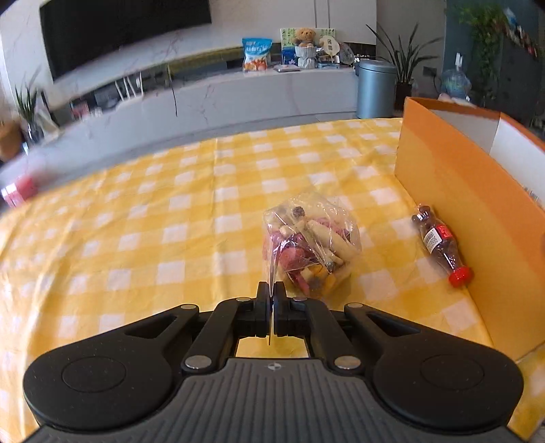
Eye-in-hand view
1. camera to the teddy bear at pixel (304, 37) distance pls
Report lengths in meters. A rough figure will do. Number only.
1.3
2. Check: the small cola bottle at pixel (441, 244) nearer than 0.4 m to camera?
yes
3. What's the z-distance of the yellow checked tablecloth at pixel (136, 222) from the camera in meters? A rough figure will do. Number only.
0.3
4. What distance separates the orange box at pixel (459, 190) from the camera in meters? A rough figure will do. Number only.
0.2
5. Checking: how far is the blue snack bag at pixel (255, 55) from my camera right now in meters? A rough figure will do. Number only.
1.4
